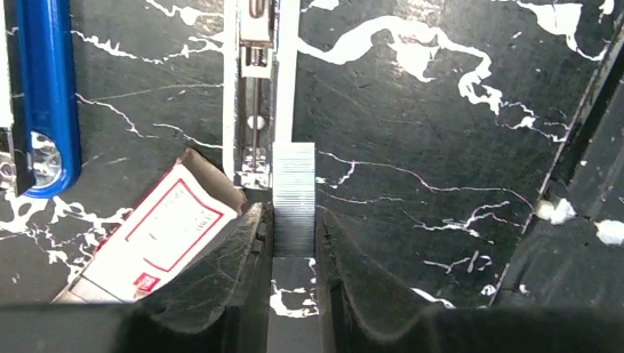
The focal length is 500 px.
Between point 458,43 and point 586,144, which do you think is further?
point 586,144

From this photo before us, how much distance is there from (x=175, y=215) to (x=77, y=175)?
56 mm

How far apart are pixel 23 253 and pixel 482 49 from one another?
0.241 m

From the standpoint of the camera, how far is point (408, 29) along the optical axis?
20.7 centimetres

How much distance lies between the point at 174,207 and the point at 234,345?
6.18 inches

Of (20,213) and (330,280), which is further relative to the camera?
(20,213)

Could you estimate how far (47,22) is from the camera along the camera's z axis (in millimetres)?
197

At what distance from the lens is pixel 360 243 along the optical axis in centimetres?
24.7

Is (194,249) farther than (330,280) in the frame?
Yes

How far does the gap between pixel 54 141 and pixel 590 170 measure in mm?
248

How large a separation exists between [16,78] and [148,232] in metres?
0.082

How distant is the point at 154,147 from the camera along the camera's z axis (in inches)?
8.91

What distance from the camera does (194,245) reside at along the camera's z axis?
22.1 centimetres

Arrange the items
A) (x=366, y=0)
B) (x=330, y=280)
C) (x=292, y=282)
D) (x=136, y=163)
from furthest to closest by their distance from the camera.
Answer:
(x=292, y=282) → (x=136, y=163) → (x=366, y=0) → (x=330, y=280)

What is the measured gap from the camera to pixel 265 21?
0.168 meters

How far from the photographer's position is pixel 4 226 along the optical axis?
0.242m

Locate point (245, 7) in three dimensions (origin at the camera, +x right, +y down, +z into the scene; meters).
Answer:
(-0.023, -0.057, 0.165)

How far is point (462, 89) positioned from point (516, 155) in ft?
0.138

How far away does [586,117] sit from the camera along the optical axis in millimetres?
225

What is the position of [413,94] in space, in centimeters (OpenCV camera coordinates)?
(4.4, -3.6, 21.8)

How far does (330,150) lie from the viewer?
0.228m

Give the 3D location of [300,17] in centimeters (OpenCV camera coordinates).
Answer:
(-0.5, -6.7, 20.5)

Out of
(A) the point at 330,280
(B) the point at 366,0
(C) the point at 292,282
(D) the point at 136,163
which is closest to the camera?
(A) the point at 330,280
